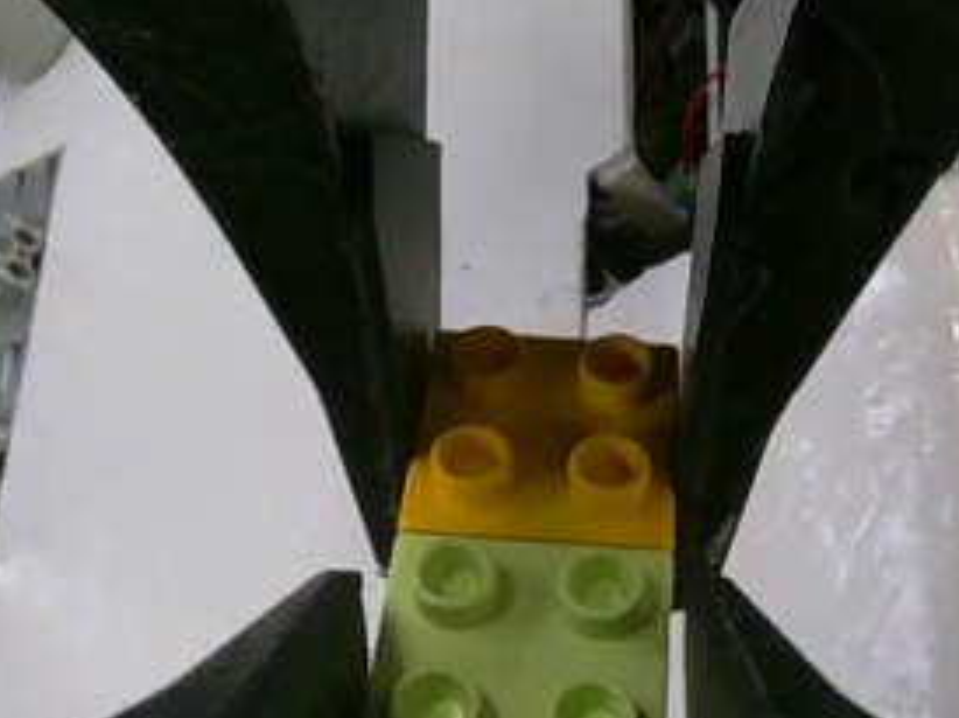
(1) Tell me the width of the yellow lego at (547, 436) in the real world. A rough figure will do. Reply in plain English.
Solution: 3 cm
(2) Depth estimate for the yellow lego at (547, 436), please. A rough figure will do. Reply in plain English.
Solution: The yellow lego at (547, 436) sits about 16 cm away.
